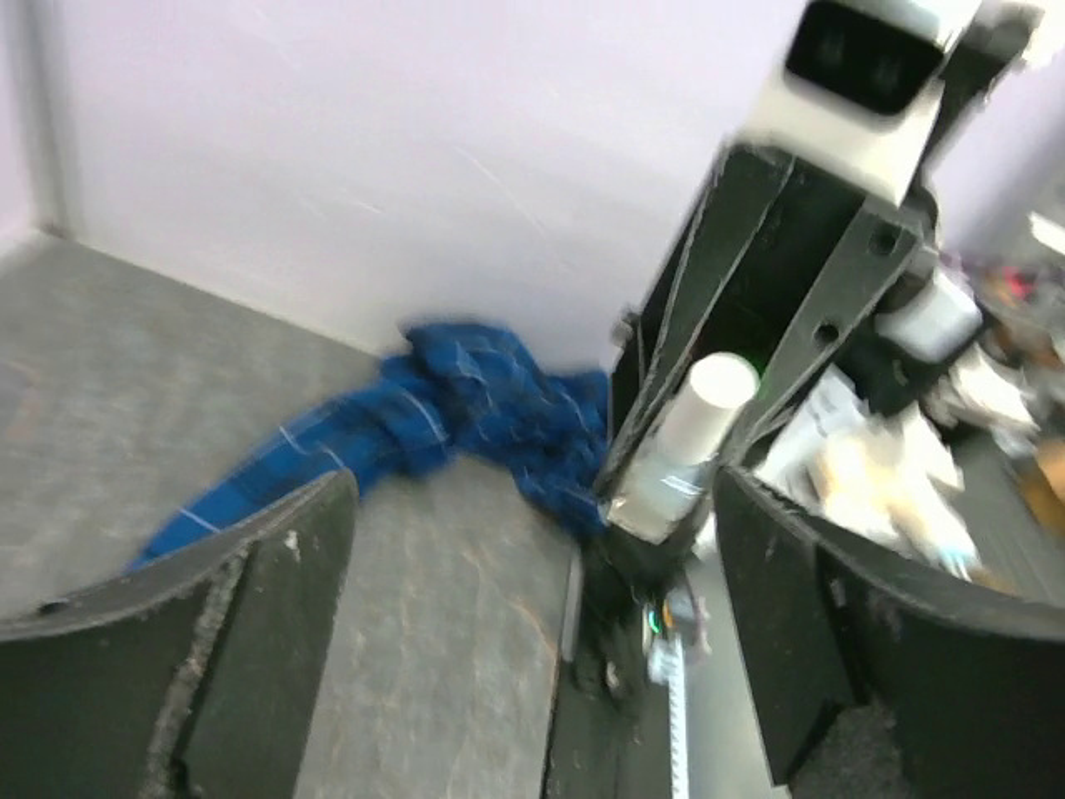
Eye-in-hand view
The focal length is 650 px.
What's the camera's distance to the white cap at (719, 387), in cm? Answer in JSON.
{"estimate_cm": 16.4}
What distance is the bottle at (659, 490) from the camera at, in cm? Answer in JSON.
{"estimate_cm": 18.9}
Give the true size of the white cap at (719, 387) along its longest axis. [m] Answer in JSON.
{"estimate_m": 0.034}
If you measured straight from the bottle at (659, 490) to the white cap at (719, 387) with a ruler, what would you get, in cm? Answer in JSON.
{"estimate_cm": 4.0}
